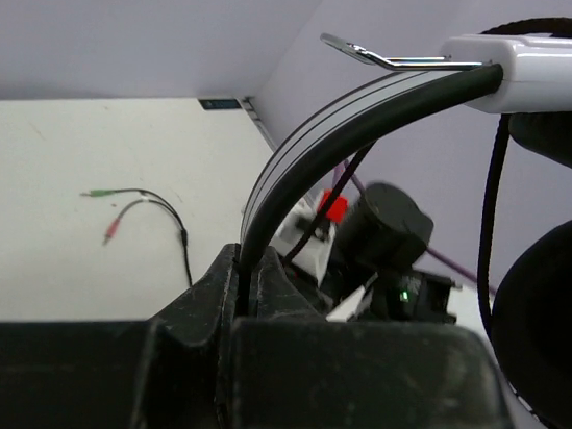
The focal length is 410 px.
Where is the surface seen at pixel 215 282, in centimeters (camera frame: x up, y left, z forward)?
(-1.7, 1.8, 10.3)

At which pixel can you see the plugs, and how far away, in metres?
(99, 193), 0.600 metres

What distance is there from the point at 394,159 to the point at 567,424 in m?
0.67

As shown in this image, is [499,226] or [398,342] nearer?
[398,342]

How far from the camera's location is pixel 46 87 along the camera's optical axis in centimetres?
62.7

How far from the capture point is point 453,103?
0.323 feet

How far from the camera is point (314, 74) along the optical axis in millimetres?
865

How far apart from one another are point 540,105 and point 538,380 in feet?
0.38

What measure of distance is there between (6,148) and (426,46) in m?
0.69

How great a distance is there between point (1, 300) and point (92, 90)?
1.276 ft

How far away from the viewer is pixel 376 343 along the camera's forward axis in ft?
0.11

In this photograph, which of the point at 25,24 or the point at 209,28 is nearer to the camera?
the point at 25,24

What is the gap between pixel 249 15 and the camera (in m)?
0.74

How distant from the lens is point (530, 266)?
174mm

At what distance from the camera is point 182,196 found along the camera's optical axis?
68.6 centimetres

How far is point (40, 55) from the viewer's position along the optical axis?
576 millimetres

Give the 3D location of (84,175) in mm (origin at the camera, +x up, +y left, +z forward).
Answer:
(59, 305, 603)

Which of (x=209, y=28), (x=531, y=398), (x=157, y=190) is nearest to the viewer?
(x=531, y=398)
